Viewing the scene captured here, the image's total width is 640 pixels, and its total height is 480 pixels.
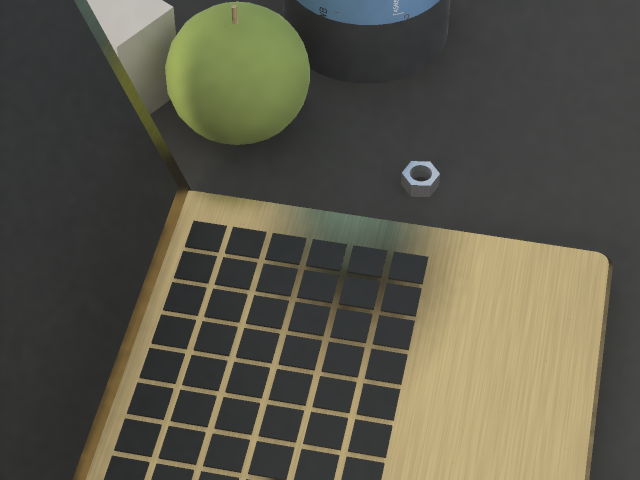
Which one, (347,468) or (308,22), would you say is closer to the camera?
(347,468)

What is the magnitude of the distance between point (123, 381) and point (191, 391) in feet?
0.099

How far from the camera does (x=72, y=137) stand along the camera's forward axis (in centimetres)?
65.8

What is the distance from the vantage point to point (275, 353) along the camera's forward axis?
0.690m

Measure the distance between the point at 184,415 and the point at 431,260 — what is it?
0.454 ft

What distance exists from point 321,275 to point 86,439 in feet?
0.443

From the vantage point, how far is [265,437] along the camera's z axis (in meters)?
0.661

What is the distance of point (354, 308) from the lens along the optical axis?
0.706 m

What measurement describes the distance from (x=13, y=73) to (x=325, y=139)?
0.213 metres

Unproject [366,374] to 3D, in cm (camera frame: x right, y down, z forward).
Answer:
(2.0, 5.8, 68.1)

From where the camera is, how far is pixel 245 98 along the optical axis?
0.746 meters

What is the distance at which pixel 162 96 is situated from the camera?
2.643 ft

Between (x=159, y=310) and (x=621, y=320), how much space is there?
208mm

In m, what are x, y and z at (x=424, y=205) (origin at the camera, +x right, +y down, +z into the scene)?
(0.050, -0.017, 0.764)

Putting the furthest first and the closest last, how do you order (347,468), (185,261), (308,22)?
(308,22)
(185,261)
(347,468)

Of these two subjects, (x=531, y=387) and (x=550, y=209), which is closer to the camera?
(x=531, y=387)

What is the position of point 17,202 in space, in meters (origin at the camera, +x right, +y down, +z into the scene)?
(-0.118, -0.015, 0.616)

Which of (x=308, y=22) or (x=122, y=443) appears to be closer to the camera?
(x=122, y=443)

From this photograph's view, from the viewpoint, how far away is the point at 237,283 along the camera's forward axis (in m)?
0.715

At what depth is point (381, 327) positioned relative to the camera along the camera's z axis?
27.49 inches

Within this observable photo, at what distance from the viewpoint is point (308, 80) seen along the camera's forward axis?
0.774 metres

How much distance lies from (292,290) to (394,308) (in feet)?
0.154

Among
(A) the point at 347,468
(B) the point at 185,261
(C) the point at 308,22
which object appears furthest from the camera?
(C) the point at 308,22
